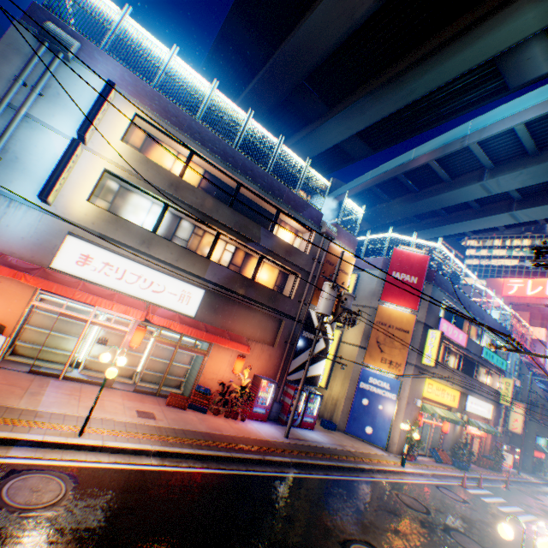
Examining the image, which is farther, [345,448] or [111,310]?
[345,448]

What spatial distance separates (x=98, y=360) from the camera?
40.8 ft

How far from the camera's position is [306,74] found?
21.6 m

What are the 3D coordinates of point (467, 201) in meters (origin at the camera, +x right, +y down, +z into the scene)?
(20.46, -7.63, 28.91)

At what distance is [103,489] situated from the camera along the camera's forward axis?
242 inches

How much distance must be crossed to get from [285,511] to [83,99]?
16200 mm

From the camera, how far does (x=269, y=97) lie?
81.9ft

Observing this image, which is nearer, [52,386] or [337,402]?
[52,386]

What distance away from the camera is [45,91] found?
10.4 metres

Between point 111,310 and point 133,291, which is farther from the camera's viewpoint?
point 133,291

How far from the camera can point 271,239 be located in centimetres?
1577

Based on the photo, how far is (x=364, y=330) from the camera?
19.9 m

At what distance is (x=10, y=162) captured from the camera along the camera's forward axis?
32.2 feet

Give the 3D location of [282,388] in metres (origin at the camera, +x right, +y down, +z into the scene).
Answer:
(0.46, 6.53, 15.66)

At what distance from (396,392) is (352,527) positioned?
38.3 feet

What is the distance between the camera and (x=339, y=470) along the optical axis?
12086 millimetres

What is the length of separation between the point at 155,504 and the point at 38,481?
245 centimetres

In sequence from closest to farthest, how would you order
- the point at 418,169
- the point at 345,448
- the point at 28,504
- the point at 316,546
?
the point at 28,504
the point at 316,546
the point at 345,448
the point at 418,169

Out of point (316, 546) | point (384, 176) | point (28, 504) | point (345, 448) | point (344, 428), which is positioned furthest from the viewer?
point (384, 176)

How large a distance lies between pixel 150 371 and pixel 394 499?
1217cm

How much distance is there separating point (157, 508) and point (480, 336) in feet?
96.9

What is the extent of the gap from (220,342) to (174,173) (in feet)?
28.8

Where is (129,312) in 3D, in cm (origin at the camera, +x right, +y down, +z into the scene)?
(-578, 156, 1098)
